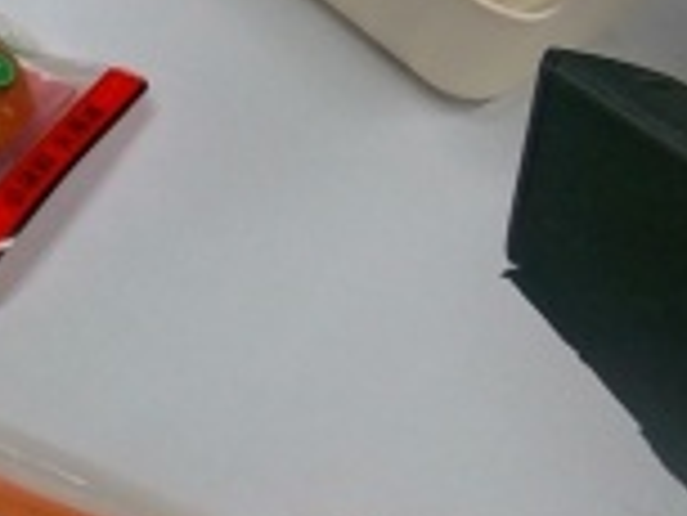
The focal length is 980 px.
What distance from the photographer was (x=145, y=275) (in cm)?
29.6

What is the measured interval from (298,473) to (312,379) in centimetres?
3.0

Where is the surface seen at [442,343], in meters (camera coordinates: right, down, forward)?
(0.028, 0.026, 0.321)

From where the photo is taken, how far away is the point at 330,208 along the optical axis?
33.9cm

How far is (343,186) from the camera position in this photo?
1.144 feet

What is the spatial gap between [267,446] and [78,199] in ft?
0.319

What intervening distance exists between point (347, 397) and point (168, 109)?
12.0cm

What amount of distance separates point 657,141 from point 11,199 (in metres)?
0.223

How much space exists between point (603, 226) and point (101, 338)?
201mm

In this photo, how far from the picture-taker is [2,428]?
245 millimetres

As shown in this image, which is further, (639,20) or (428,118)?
(639,20)

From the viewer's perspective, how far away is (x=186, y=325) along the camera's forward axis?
0.953 ft

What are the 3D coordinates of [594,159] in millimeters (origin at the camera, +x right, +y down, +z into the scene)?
(23, -10, 101)

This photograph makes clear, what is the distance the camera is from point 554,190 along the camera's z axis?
106 millimetres

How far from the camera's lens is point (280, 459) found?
0.276 metres

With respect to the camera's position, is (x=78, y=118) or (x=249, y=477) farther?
(x=78, y=118)

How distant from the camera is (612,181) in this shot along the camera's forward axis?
0.324 ft

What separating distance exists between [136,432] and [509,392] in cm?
11.7

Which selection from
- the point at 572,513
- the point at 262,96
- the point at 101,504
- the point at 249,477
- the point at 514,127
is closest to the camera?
the point at 101,504

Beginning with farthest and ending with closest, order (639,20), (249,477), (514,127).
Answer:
(639,20) → (514,127) → (249,477)

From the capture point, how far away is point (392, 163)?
36.5 centimetres

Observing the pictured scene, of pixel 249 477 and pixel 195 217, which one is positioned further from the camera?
pixel 195 217

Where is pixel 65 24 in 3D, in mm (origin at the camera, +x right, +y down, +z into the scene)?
(-104, -88, 351)
